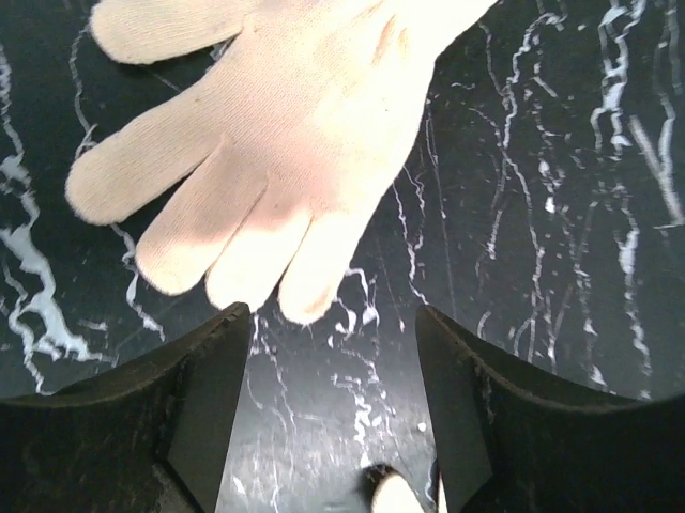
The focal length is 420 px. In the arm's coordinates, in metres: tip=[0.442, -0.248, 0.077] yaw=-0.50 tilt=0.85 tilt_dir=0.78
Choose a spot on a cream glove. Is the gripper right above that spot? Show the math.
Cream glove: at (269, 140)
Spot straight below the gripper: (297, 291)
Gap right in the picture ≈ -0.014 m
Gap up in the picture ≈ 0.070 m
Picture right, in the arm's axes = (cos(yaw), sin(yaw)) = (cos(-0.50), sin(-0.50)) = (0.878, -0.479)
Picture up, in the arm's axes = (-sin(yaw), cos(yaw)) = (0.479, 0.878)
Move = gap right * picture right + gap up * picture up = -0.014 * (0.878, -0.479) + 0.070 * (0.479, 0.878) = (0.021, 0.068) m
Goal = tip + move = (0.442, -0.248) + (0.021, 0.068) = (0.463, -0.180) m
Length of the move = sqrt(0.021^2 + 0.068^2) = 0.071 m
Lined up (within 0.02 m)? 0.071 >= 0.02, so no
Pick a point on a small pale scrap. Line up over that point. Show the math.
Small pale scrap: at (391, 495)
Spot straight below the gripper: (297, 291)
Gap right in the picture ≈ 0.051 m
Gap up in the picture ≈ -0.114 m
Picture right, in the arm's axes = (cos(yaw), sin(yaw)) = (cos(-0.50), sin(-0.50)) = (0.878, -0.479)
Picture up, in the arm's axes = (-sin(yaw), cos(yaw)) = (0.479, 0.878)
Move = gap right * picture right + gap up * picture up = 0.051 * (0.878, -0.479) + (-0.114) * (0.479, 0.878) = (-0.010, -0.125) m
Goal = tip + move = (0.442, -0.248) + (-0.010, -0.125) = (0.432, -0.373) m
Length of the move = sqrt((-0.010)^2 + (-0.125)^2) = 0.125 m
Lined up before moving (within 0.02 m)? 0.125 >= 0.02, so no
